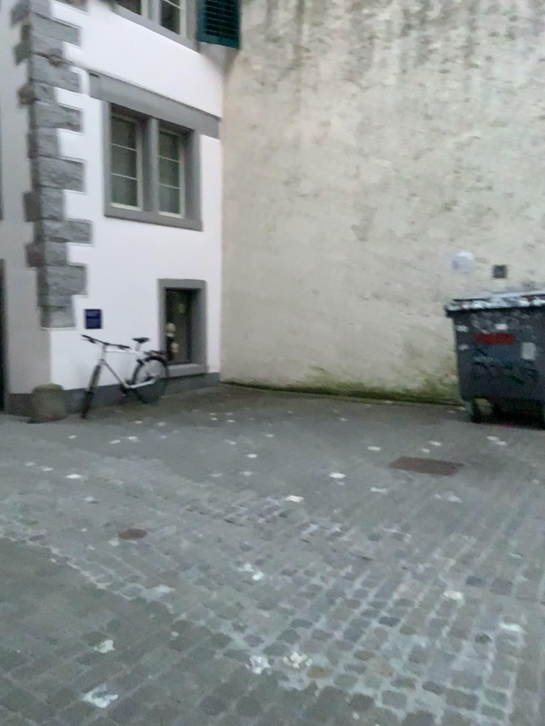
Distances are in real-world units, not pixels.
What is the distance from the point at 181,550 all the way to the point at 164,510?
754mm

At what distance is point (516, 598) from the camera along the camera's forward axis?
2838 millimetres

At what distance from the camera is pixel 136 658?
2.32 meters

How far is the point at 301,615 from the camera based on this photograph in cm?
267

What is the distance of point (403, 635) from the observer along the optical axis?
2.51 meters

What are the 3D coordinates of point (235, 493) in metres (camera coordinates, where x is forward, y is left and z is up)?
(4.51, 0.27, -1.03)

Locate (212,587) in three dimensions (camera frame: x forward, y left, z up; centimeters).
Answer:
(295, 29, -113)

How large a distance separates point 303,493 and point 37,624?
2253 millimetres

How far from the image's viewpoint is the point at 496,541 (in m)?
3.47

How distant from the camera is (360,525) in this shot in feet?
12.4

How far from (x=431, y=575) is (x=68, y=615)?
175 cm

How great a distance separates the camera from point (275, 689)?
214cm

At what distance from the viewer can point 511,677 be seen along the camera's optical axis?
223cm

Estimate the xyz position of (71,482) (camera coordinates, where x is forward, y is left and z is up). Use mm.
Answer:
(4875, 1613, -1024)

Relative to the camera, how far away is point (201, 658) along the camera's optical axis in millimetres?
2324
